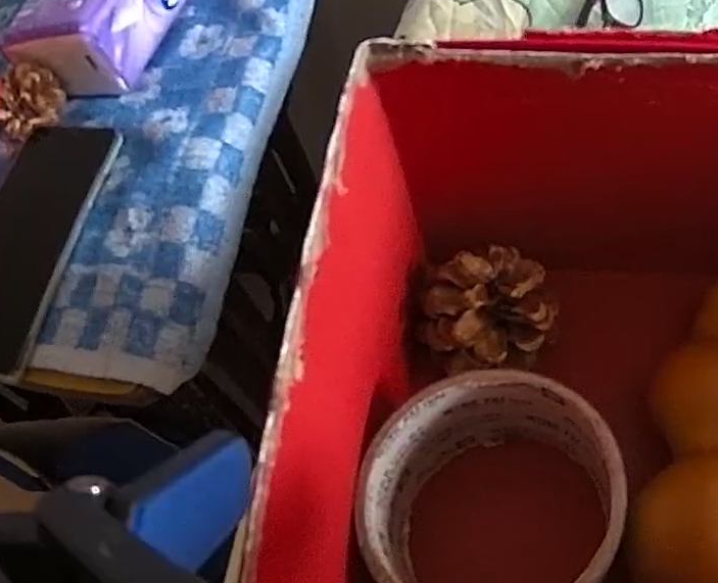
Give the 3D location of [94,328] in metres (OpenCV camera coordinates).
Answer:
(-0.141, 0.020, 0.387)

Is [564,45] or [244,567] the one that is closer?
[244,567]

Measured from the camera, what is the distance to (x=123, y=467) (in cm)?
84.3

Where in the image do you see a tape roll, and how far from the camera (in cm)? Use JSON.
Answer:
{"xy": [493, 502], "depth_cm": 27.6}

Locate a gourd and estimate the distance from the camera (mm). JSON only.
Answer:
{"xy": [701, 477], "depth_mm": 211}

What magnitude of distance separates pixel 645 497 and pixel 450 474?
0.277 feet

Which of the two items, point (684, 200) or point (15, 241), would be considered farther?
point (15, 241)

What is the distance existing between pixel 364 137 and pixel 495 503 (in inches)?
5.67

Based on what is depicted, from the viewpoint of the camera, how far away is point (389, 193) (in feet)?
0.855

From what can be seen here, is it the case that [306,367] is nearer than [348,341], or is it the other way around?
[306,367]

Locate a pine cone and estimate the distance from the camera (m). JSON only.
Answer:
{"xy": [488, 305], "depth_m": 0.277}

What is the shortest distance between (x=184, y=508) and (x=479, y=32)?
0.359 m

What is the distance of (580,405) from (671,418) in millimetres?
45

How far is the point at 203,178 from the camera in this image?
419 millimetres

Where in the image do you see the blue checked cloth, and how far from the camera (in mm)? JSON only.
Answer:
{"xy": [205, 150], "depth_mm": 427}

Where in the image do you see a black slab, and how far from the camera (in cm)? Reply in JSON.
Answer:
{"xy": [27, 252], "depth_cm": 41.7}

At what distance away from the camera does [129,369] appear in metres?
0.368

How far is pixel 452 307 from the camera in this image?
28.2 centimetres

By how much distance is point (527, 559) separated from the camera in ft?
0.862

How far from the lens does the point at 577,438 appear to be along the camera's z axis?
0.813ft

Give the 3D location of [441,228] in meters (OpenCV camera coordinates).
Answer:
(0.033, -0.026, 0.307)

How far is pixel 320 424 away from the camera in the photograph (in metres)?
0.198
